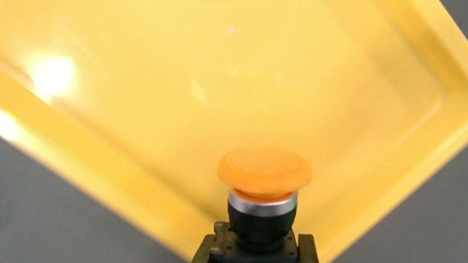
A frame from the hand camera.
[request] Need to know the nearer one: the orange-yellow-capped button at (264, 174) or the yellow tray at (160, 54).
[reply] The orange-yellow-capped button
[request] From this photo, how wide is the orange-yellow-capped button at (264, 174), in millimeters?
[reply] 38mm
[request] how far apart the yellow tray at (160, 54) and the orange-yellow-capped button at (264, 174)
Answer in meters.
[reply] 0.153m
